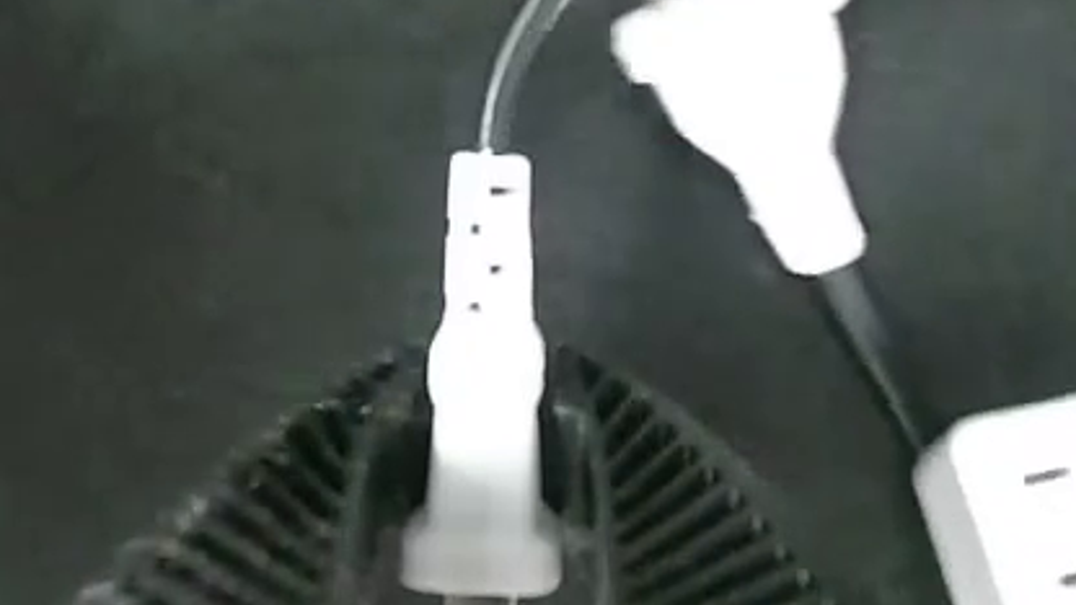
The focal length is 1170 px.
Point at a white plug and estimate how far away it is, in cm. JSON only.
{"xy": [738, 55], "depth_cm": 13.3}
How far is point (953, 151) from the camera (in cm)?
14.9
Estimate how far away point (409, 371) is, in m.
0.12
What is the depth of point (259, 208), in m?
0.15
